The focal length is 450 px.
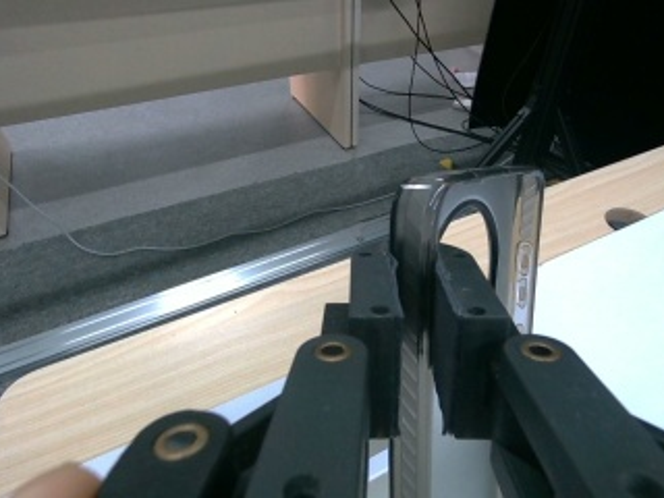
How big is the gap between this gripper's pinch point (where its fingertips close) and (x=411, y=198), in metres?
0.021

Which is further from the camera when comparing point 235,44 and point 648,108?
point 235,44

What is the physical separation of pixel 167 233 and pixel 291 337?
4.012ft

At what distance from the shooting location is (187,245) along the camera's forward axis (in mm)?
1417

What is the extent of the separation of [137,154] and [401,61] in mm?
1397

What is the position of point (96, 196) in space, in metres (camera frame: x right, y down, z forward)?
(-0.807, -0.182, 1.621)

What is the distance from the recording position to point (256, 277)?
1308 millimetres

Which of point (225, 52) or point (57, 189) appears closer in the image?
point (225, 52)

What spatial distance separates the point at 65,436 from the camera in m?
0.299

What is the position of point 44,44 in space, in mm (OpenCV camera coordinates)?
(-733, -525, 1216)

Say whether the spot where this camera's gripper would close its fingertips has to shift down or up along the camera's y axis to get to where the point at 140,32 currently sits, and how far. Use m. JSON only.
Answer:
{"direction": "up", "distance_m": 0.603}

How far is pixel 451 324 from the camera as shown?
3.16 inches

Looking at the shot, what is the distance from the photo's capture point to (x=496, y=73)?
1.424 meters

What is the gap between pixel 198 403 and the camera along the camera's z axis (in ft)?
1.017

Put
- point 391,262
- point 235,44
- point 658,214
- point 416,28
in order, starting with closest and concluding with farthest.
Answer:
point 391,262 → point 658,214 → point 235,44 → point 416,28

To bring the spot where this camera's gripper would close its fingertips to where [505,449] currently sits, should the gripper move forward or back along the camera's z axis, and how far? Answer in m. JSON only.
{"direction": "back", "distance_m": 0.041}

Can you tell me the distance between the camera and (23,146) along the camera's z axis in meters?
1.868

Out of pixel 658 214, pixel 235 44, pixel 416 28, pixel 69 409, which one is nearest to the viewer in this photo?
pixel 69 409

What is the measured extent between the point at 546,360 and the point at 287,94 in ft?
7.411

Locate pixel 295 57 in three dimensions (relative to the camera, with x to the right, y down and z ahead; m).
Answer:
(-0.116, -0.631, 1.493)

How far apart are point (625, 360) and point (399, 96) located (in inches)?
79.19

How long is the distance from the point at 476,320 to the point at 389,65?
2.482m

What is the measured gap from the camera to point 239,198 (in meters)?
1.585

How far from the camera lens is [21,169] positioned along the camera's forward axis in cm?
175.4

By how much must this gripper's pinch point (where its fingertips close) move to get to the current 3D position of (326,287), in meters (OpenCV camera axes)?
(-0.023, 0.025, 0.272)

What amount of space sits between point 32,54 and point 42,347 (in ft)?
2.450

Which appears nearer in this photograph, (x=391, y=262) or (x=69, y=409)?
(x=391, y=262)
